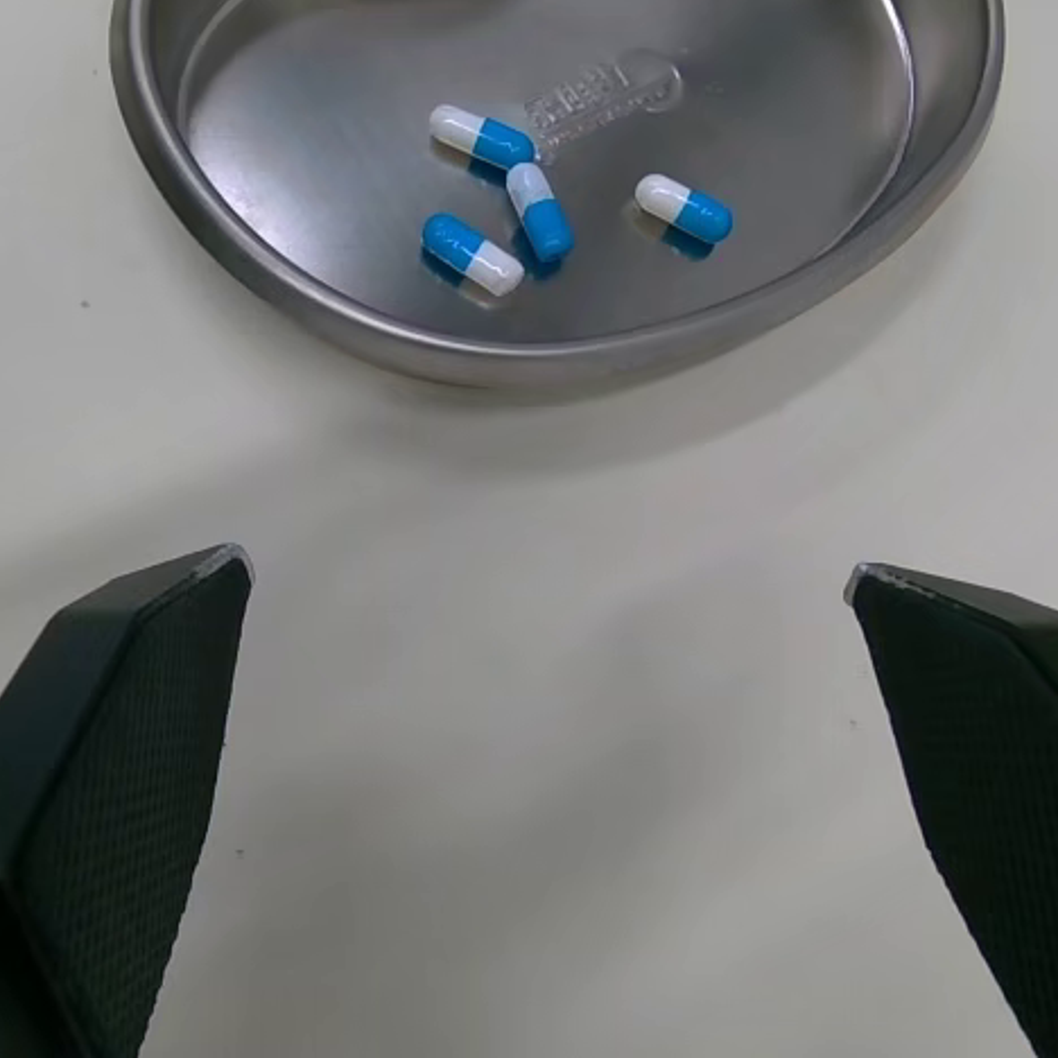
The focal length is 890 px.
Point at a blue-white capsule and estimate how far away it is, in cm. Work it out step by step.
Location: (451, 243)
Edge pixels: (425, 224), (516, 284)
Size in the image = sqrt((516 - 425)**2 + (284 - 224)**2) = 109 px
Physical size ~ 1.9 cm
Depth = focal length * physical size / size in the image = 890 * 1.9 / 109 = 15.5 cm
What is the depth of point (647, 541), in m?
0.149
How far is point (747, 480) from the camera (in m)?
0.156
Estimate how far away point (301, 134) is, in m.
0.158
